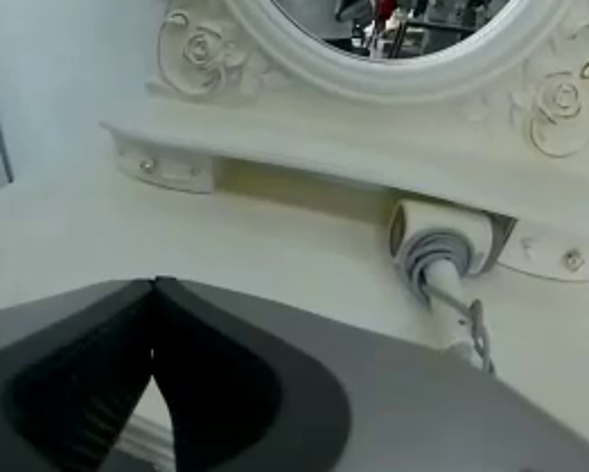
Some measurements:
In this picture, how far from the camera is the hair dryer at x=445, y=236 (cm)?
39.6
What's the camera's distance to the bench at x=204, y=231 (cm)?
44.1
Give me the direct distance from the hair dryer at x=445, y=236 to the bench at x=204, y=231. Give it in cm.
28.1
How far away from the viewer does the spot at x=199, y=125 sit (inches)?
18.2
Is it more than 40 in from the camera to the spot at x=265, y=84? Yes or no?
no
